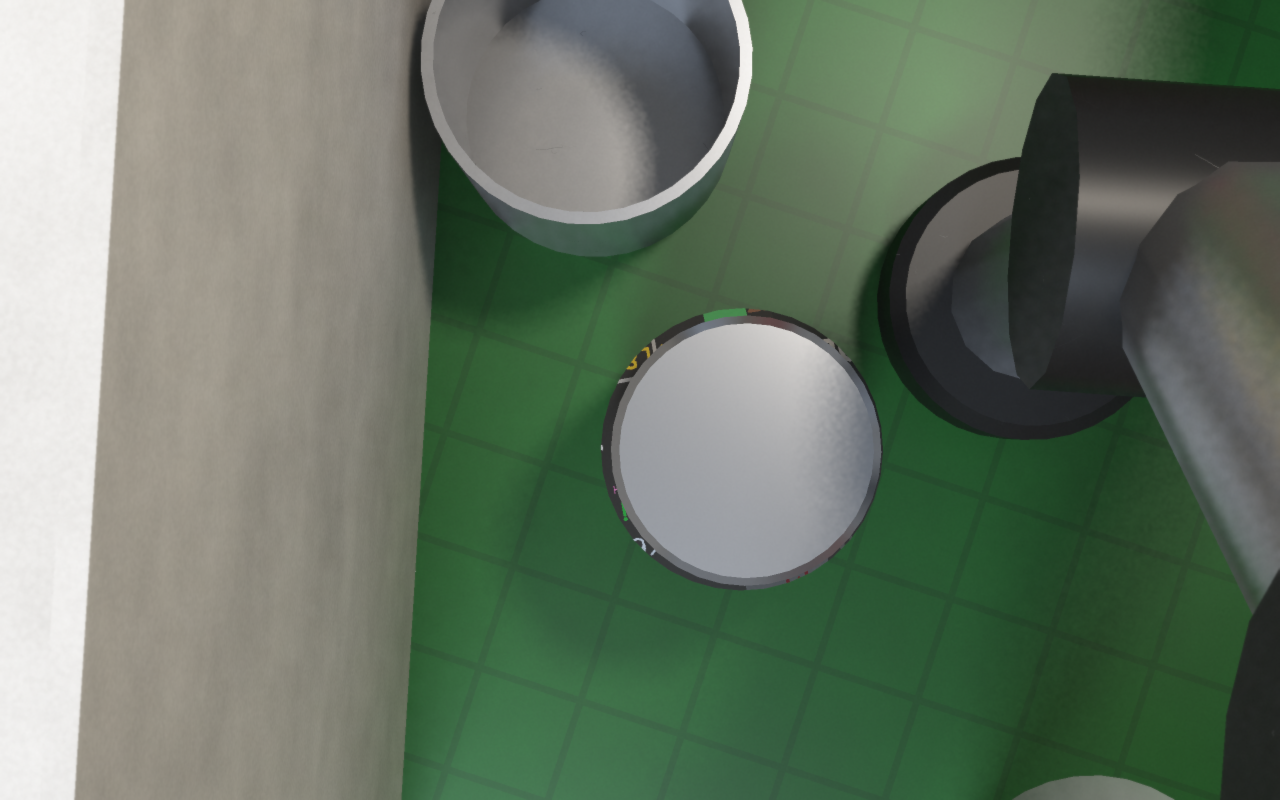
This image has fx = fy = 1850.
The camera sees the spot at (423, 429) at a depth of 21.4 inches.
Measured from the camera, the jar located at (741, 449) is 17.3 inches away.
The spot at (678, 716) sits 21.4 inches from the camera.
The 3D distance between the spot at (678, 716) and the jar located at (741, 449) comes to 5.3 inches.
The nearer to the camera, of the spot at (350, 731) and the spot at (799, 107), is the spot at (350, 731).
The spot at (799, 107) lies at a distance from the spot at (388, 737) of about 8.5 inches.
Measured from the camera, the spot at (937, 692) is 21.4 inches away.
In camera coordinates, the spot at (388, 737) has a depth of 19.9 inches.
